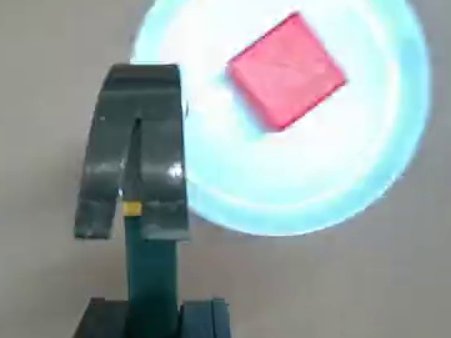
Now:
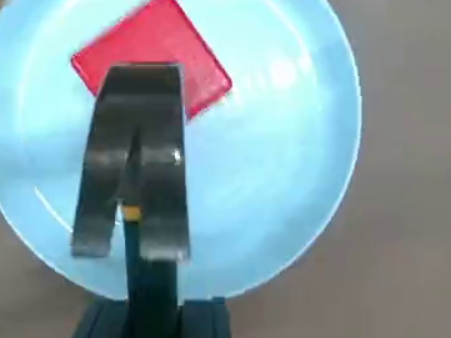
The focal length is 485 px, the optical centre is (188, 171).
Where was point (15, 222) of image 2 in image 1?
hidden
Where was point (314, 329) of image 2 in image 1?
[393, 258]
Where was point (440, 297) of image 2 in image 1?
out of view
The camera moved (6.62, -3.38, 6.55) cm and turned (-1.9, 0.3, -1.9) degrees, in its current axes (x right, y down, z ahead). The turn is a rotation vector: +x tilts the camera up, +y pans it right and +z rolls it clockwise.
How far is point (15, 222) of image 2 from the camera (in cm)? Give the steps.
In image 1: hidden, so can't triangulate
Depth ≈ 23.8 cm
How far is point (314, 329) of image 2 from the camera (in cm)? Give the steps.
In image 1: (393, 258)
Lens distortion: small
With the camera's turn undone = (393, 258) rotated by (1.9, -0.3, 1.9) degrees = (386, 248)
Parallax in y = 248 - 329 = -81 px
Pixels from centre = 248 - 171 = 77 px
Depth = (focal length · move down - pixels from centre · move ahead) / parallax = (485 · (-3.38) - 77 · 6.55) / (-81) = (-1639.3 - 504.35) / (-81) = -2143.65 / (-81) = 26.5 cm
